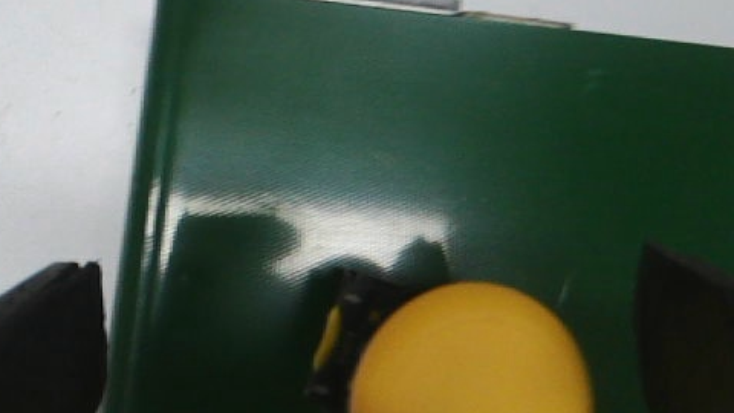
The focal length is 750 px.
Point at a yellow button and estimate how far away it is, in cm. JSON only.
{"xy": [471, 406], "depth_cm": 12.3}
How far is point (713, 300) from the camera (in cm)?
8.7
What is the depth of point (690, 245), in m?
0.200
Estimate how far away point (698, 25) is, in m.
0.270
